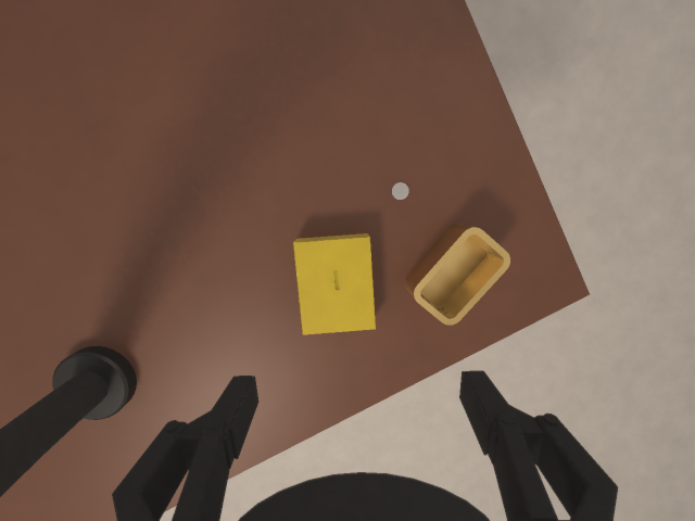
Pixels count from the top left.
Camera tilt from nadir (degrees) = 11°
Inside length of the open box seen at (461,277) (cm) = 8.8 cm
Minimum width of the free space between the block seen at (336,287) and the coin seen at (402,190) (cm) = 5.2 cm
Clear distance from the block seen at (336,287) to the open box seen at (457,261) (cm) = 4.2 cm
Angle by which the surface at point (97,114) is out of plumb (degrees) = 90°
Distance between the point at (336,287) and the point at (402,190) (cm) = 13.5 cm
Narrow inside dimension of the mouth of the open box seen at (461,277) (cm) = 4.9 cm
